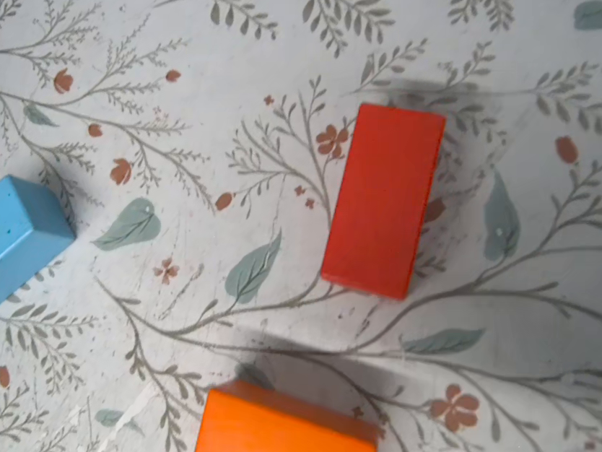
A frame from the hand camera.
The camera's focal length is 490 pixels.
The width across the red block @ <383, 196> works out to 0.029 m.
The object referred to as the red block @ <383, 196> is roughly 0.059 m long.
The red block @ <383, 196> and the blue brick @ <3, 240> are 0.153 m apart.
Looking at the blue brick @ <3, 240> and the red block @ <383, 196>, the one further back is the blue brick.
